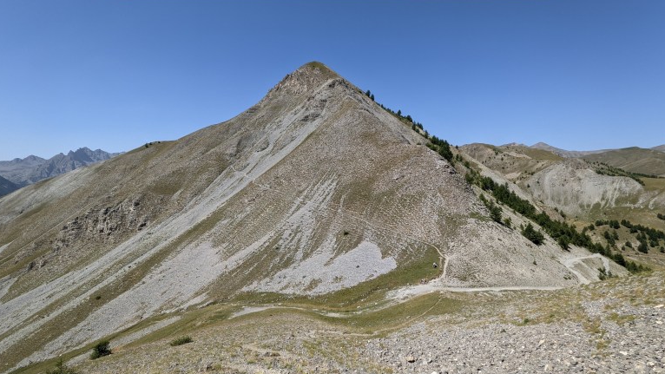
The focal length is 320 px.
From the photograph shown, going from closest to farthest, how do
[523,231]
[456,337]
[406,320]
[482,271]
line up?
[456,337] < [406,320] < [482,271] < [523,231]

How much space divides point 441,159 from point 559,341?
2354 inches

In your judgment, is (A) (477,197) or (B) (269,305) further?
(A) (477,197)

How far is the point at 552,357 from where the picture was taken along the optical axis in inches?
763

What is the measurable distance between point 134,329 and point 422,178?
61879mm

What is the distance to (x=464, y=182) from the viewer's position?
2867 inches

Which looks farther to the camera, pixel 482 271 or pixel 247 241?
pixel 247 241

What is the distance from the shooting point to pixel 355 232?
65.7m

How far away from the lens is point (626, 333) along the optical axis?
786 inches

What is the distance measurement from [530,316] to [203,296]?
52936 millimetres

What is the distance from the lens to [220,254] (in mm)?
71008

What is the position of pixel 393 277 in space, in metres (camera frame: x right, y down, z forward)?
(10.00, 14.88, 52.93)

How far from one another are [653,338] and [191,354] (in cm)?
3072

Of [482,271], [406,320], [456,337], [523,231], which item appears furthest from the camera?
[523,231]

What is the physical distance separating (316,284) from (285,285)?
5.85 meters

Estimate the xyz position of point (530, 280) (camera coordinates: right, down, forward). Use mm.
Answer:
(30311, 14437, 49796)

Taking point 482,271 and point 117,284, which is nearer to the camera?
point 482,271

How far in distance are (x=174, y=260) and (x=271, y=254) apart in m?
24.9

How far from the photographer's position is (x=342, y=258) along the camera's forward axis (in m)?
60.4

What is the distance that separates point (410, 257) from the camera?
187ft

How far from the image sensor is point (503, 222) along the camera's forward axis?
6635 cm

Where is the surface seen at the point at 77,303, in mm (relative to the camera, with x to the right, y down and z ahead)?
(-53429, 24518, 66668)

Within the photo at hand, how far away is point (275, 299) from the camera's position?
53.4 m
